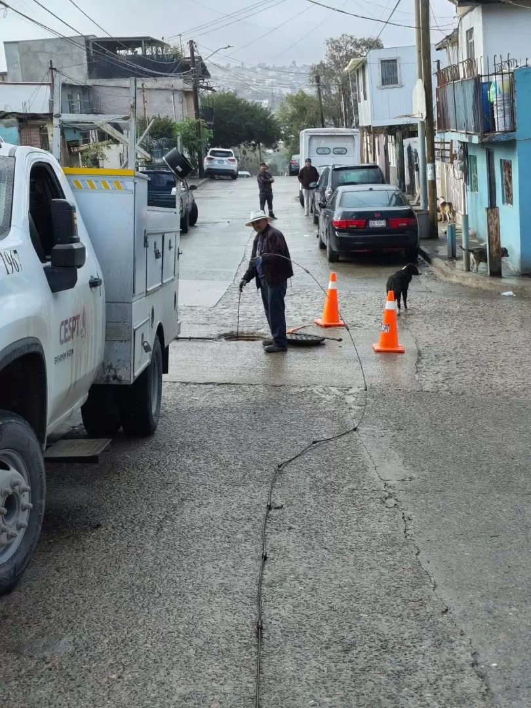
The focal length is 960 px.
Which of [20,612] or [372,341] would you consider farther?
[372,341]

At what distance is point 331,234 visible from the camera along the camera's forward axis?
67.4 feet

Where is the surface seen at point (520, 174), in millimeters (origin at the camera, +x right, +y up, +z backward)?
(4803, 3385, -18094)

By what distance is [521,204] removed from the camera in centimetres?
1820

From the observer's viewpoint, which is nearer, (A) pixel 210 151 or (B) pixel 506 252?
(B) pixel 506 252

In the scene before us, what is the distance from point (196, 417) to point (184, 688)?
497 cm

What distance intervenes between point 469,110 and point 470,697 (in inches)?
692

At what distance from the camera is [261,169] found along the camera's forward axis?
3225 centimetres

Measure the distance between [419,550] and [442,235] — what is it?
21.1m

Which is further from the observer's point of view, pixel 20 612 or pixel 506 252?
pixel 506 252

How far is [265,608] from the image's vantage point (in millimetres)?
4535

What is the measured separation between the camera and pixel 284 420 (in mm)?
8516

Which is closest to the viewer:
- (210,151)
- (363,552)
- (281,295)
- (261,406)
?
(363,552)

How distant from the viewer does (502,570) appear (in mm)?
4988

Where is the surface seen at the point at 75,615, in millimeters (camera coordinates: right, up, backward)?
(-873, -1205, -4426)

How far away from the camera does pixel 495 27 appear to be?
76.6 feet

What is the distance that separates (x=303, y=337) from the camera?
12367 mm

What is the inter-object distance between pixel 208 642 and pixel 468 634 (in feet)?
3.75

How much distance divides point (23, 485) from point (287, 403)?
486cm

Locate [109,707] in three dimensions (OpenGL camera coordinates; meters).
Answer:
(-0.58, -1.32, -3.59)

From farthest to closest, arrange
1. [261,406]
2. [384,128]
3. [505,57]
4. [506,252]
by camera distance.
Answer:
[384,128] > [505,57] > [506,252] > [261,406]

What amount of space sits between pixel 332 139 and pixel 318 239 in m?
15.3

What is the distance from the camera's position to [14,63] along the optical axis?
73.1m
